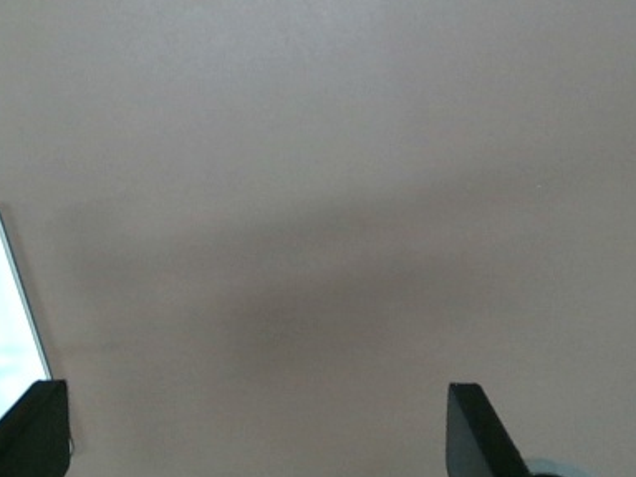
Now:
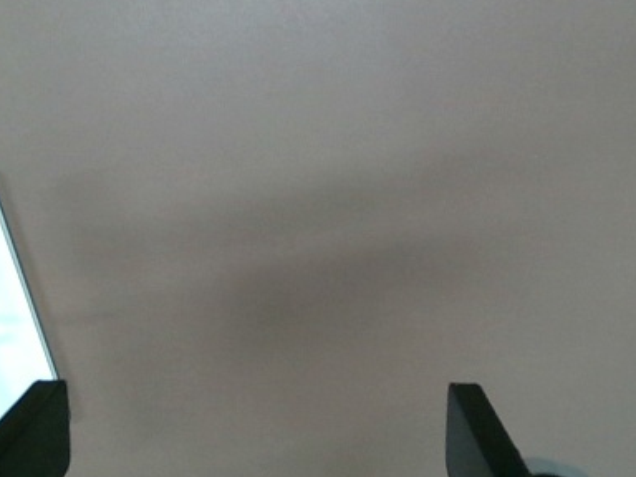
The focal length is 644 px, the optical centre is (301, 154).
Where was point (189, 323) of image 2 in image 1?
[194, 354]
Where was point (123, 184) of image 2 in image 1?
[128, 215]
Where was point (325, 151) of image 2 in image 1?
[329, 181]
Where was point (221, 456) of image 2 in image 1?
out of view
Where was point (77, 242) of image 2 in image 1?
[82, 273]
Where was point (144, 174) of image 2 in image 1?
[150, 205]
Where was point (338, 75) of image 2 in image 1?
[342, 106]
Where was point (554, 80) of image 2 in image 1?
[555, 109]
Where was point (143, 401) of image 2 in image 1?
[147, 434]
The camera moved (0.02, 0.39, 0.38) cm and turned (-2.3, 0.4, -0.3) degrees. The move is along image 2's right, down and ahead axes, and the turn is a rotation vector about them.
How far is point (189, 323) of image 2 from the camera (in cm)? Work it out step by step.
In image 1: (194, 354)
Lens distortion: small
With the camera's turn undone = (194, 354) rotated by (2.3, -0.4, 0.3) degrees = (190, 326)
Parallax in y = 326 - 323 = 3 px, too small to triangulate
Depth by eye ≈ 56.0 cm
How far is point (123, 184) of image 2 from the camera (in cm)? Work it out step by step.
In image 1: (128, 215)
Lens distortion: small
With the camera's turn undone = (128, 215) rotated by (2.3, -0.4, 0.3) degrees = (123, 188)
Parallax in y = 188 - 184 = 4 px, too small to triangulate
Depth by eye ≈ 54.2 cm
